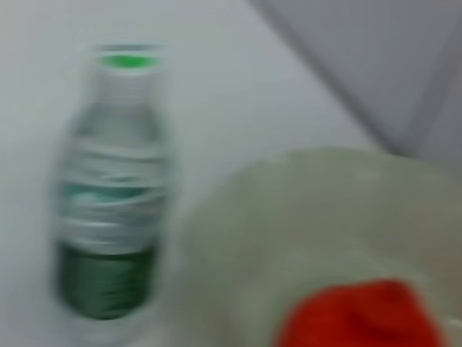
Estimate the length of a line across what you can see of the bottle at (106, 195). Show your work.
Actual span: about 5.2 cm
Endpoints: (57, 192), (168, 199)
Apparent span = sqrt((168 - 57)^2 + (199 - 192)^2) = 111 px
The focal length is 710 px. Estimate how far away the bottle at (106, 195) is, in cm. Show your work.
Distance from the camera = focal length * actual span / apparent span = 710 * 5.2 / 111 = 33.3 cm
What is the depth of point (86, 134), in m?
0.320
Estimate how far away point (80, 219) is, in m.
0.335
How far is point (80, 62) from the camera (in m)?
0.597
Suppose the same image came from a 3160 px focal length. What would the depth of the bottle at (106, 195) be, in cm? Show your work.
Distance from the camera = focal length * actual span / apparent span = 3160 * 5.2 / 111 = 148.0 cm
